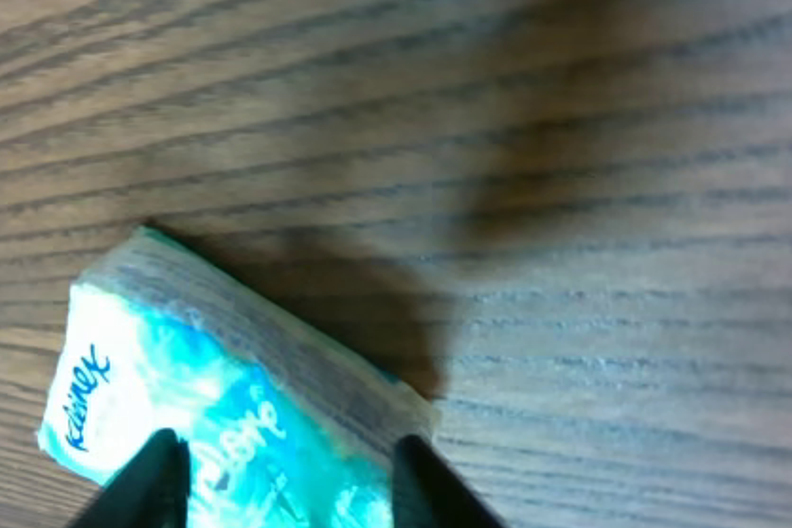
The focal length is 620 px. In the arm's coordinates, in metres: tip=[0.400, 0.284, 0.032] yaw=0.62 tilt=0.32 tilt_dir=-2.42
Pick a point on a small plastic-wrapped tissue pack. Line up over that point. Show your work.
Small plastic-wrapped tissue pack: at (190, 358)
Spot straight below the gripper: (325, 417)
Gap right in the picture ≈ -0.025 m
Gap up in the picture ≈ 0.007 m
Picture right, in the arm's axes = (cos(yaw), sin(yaw)) = (cos(0.62), sin(0.62)) = (0.814, 0.581)
Picture up, in the arm's axes = (-sin(yaw), cos(yaw)) = (-0.581, 0.814)
Move = gap right × picture right + gap up × picture up = -0.025 × (0.814, 0.581) + 0.007 × (-0.581, 0.814) = (-0.024, -0.009) m
New position = tip + move = (0.400, 0.284) + (-0.024, -0.009) = (0.376, 0.275) m
Length of the move = √((-0.024)² + (-0.009)²) = 0.026 m
Lined up to begin with (within 0.02 m)? 0.026 ≥ 0.02, so no
